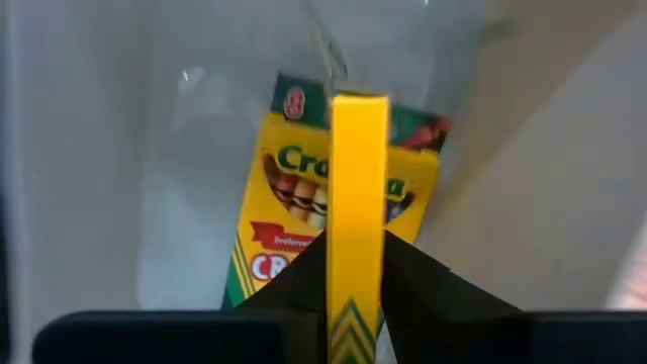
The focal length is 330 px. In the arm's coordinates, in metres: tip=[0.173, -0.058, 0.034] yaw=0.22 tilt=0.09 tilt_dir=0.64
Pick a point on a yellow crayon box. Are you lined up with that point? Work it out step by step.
Yellow crayon box: pixel (360, 218)
Spot straight below the gripper: (356, 242)
Error right in the image: about -0.006 m
Error up in the image: about 0.025 m
Image right, in the arm's axes = (cos(yaw), sin(yaw)) = (cos(0.22), sin(0.22)) = (0.976, 0.218)
Image up, in the arm's axes = (-sin(yaw), cos(yaw)) = (-0.218, 0.976)
Move = error right * image right + error up * image up = -0.006 * (0.976, 0.218) + 0.025 * (-0.218, 0.976) = (-0.011, 0.023) m
Target = tip + move = (0.173, -0.058) + (-0.011, 0.023) = (0.162, -0.035) m
Distance to move = sqrt((-0.011)^2 + 0.023^2) = 0.025 m
Lined up (within 0.02 m)? 0.025 >= 0.02, so no
